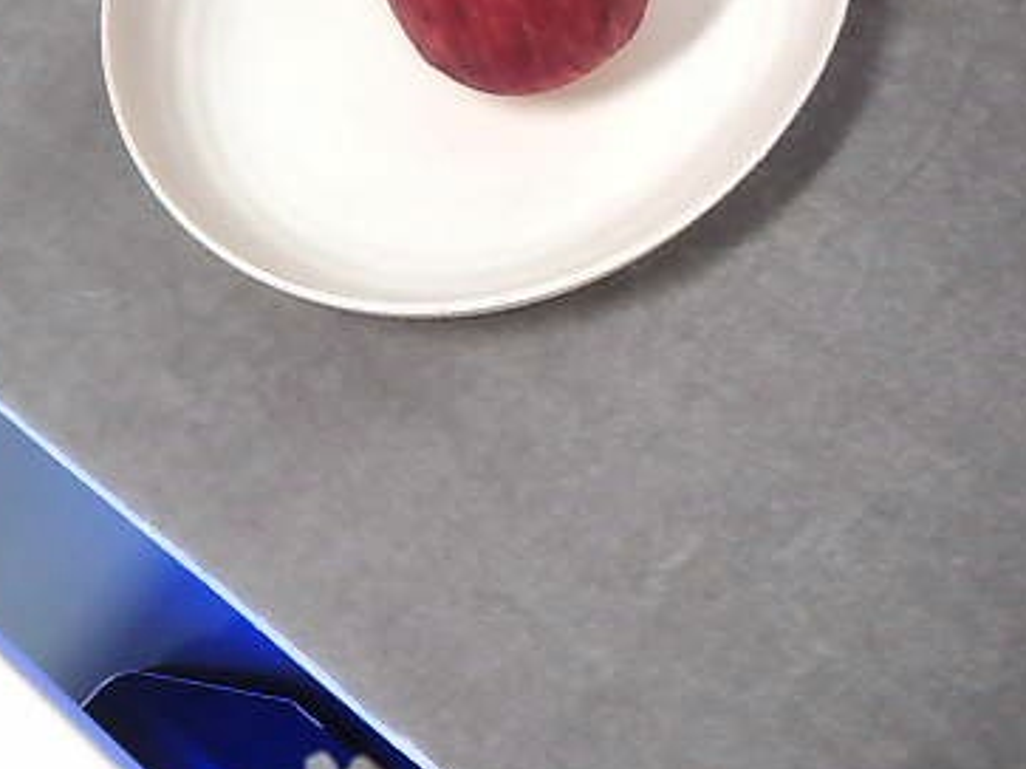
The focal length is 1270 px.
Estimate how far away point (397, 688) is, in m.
0.324
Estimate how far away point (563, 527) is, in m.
0.324
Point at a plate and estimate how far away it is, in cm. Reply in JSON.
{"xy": [292, 128], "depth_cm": 36.7}
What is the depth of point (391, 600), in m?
0.330
